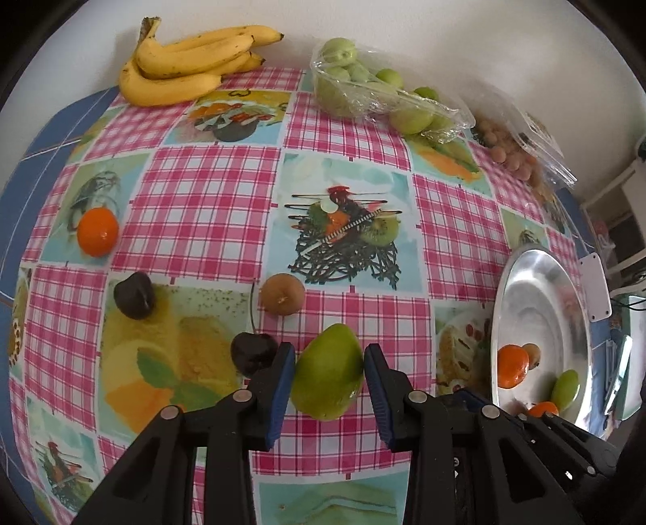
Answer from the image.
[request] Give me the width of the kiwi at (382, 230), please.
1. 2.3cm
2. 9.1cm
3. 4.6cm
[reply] 1.
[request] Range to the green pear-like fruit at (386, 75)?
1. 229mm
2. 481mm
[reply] 1.
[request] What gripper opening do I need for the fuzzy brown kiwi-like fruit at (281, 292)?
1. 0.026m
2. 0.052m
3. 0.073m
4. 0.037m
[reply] 1.
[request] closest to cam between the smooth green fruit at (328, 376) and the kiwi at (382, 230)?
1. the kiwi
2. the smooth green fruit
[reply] 2.
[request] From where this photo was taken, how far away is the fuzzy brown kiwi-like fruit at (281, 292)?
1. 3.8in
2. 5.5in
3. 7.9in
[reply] 2.
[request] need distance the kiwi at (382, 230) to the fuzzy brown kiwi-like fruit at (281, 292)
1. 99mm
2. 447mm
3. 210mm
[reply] 1.
